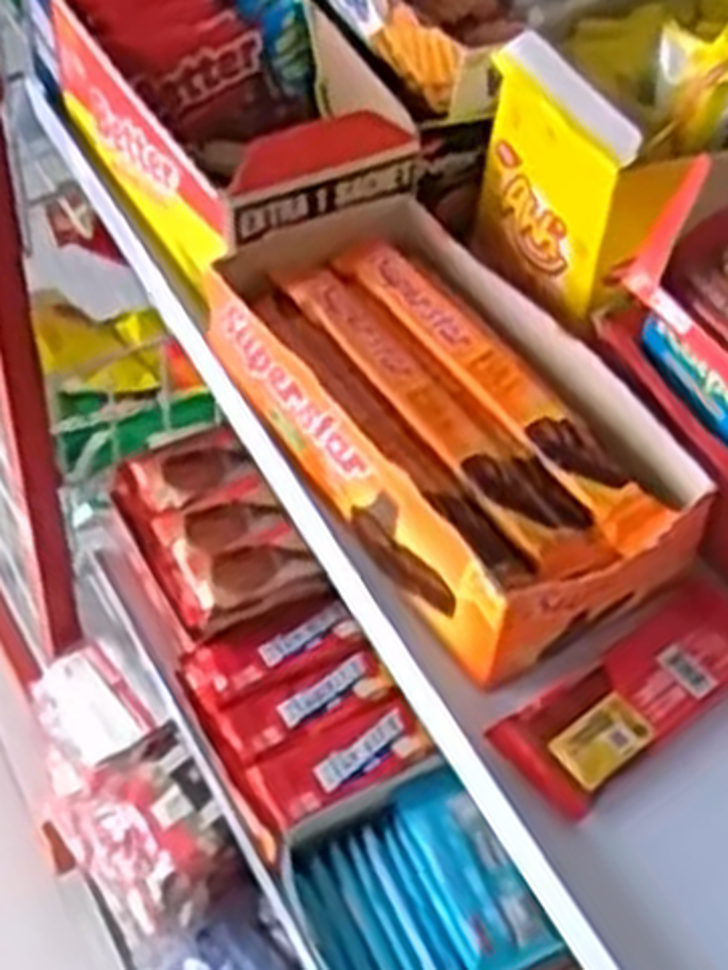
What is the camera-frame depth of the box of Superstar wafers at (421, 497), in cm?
65.2
